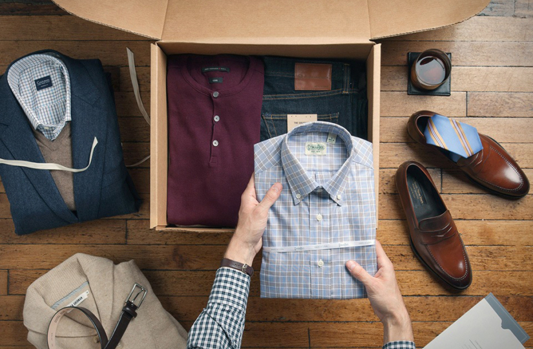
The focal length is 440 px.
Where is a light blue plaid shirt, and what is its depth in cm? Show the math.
Location: (316, 212)
Edge pixels: (315, 297), (319, 121)
Apparent span = sqrt((319 - 315)^2 + (297 - 121)^2) = 176 px
Actual span ≈ 30.9 cm
Depth = focal length * actual span / apparent span = 440 * 30.9 / 176 = 77.2 cm
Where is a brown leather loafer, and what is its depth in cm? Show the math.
Location: (432, 226)
Edge pixels: (404, 163), (460, 288)
Apparent span = sqrt((460 - 404)^2 + (288 - 163)^2) = 137 px
Actual span ≈ 30.3 cm
Depth = focal length * actual span / apparent span = 440 * 30.3 / 137 = 97.3 cm
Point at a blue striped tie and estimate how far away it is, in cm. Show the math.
Location: (453, 137)
Edge pixels: (427, 125), (480, 149)
Apparent span = sqrt((480 - 427)^2 + (149 - 125)^2) = 58 px
Actual span ≈ 12.9 cm
Depth = focal length * actual span / apparent span = 440 * 12.9 / 58 = 97.9 cm
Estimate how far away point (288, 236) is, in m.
0.772
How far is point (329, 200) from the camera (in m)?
0.768
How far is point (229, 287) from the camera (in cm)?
74.2
